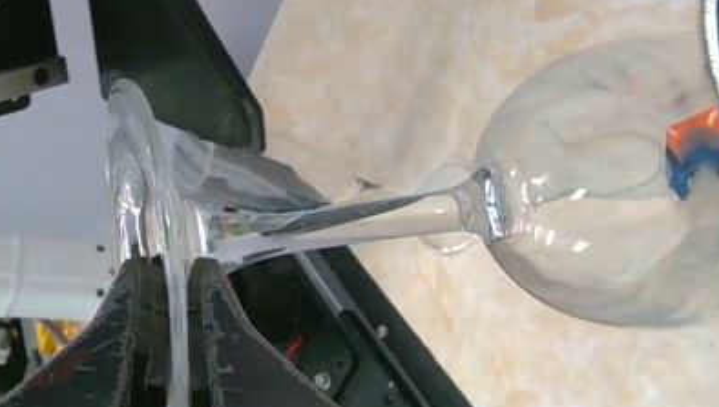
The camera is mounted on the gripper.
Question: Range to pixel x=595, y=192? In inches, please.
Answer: Depth: 6.8 in.

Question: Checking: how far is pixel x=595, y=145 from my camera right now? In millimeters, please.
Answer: Roughly 175 mm.

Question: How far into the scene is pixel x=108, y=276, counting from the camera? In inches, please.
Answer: Looks like 22.8 in.

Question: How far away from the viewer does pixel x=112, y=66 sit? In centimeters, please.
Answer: Estimated at 22.9 cm.

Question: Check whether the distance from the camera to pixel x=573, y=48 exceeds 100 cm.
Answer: Nope

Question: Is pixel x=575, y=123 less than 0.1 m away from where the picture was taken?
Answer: Nope

